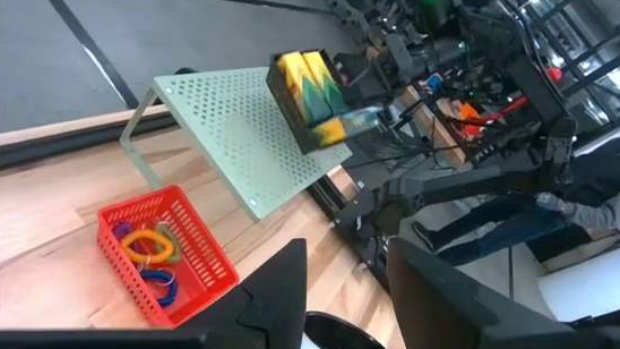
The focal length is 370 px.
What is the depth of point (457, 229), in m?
2.63
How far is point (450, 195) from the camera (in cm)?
68.0
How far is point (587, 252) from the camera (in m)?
4.49
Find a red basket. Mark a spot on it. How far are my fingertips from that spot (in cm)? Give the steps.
Where the fingertips would meet: pixel (352, 247), depth: about 11.0 cm
Red basket: pixel (206, 274), depth: about 49.1 cm
Forward = object depth - fingertip depth = 49.1 - 11.0 = 38.1 cm
Right of the fingertips: about -16.0 cm
Down from the fingertips: about 10.3 cm
Distance = sqrt(forward^2 + right^2 + down^2) = sqrt(38.1^2 + (-16.0)^2 + 10.3^2) = 42.6 cm
